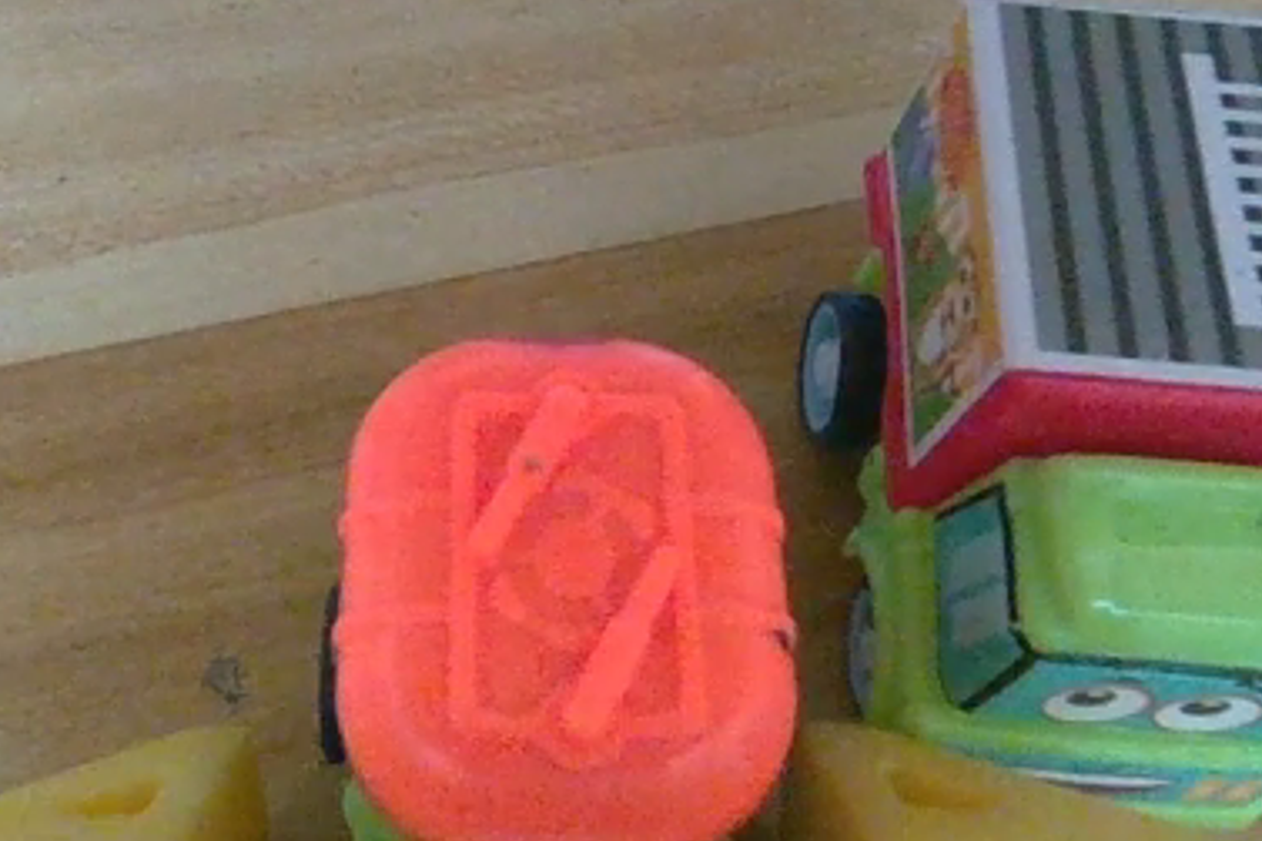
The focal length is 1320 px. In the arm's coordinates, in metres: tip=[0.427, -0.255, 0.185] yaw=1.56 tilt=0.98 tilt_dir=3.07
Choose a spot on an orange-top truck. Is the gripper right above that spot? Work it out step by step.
Orange-top truck: at (560, 641)
Spot straight below the gripper: (522, 793)
Gap right in the picture ~ 0.000 m
Gap up in the picture ~ 0.002 m
Picture right, in the arm's axes = (cos(yaw), sin(yaw)) = (cos(1.56), sin(1.56)) = (0.011, 1.000)
Picture up, in the arm's axes = (-sin(yaw), cos(yaw)) = (-1.000, 0.011)
Move = gap right * picture right + gap up * picture up = 0.000 * (0.011, 1.000) + 0.002 * (-1.000, 0.011) = (-0.002, 0.000) m
Goal = tip + move = (0.427, -0.255) + (-0.002, 0.000) = (0.425, -0.255) m
Distance to move = sqrt((-0.002)**2 + 0.000**2) = 0.002 m
Lined up (within 0.02 m)? 0.002 < 0.02, so yes
